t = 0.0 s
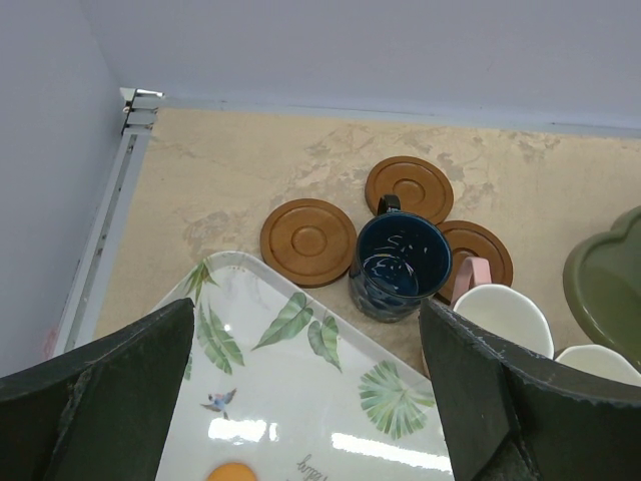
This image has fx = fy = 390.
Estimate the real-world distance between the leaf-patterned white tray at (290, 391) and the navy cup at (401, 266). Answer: Roughly 16.9 centimetres.
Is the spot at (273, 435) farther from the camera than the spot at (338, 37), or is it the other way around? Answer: The more distant is the spot at (338, 37).
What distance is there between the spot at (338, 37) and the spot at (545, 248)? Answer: Around 36.3 centimetres, point to point.
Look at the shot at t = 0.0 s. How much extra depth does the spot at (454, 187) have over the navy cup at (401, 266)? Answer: Depth difference is 8.7 centimetres.
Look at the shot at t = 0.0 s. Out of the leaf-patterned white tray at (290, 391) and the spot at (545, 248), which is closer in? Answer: The leaf-patterned white tray at (290, 391) is the nearer one.
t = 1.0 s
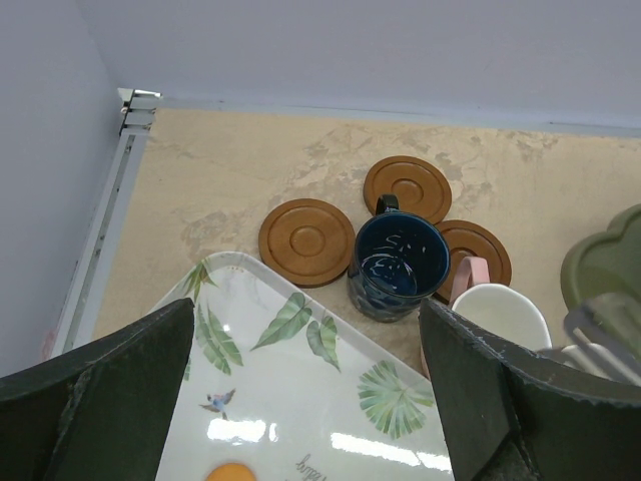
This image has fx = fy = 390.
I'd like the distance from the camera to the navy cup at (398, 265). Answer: Around 41.8 centimetres.
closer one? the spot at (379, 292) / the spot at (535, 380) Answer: It looks like the spot at (535, 380) is nearer.
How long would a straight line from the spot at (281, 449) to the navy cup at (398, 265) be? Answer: I get 21.1 centimetres.
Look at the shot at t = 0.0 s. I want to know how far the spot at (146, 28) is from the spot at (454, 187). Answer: Approximately 43.2 centimetres.
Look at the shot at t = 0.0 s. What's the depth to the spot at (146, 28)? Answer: The camera is 47.4 centimetres from the spot at (146, 28).
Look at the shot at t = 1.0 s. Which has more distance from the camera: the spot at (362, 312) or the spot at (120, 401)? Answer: It's the spot at (362, 312).
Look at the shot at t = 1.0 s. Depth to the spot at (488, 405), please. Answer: Its depth is about 8.9 centimetres.
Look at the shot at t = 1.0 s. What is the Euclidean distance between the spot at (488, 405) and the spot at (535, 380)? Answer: Roughly 1.8 centimetres in a straight line.
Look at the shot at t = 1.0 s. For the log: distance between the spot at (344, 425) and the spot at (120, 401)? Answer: Close to 30.0 centimetres.
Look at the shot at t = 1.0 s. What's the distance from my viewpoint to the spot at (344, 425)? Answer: It's 35.7 centimetres away.
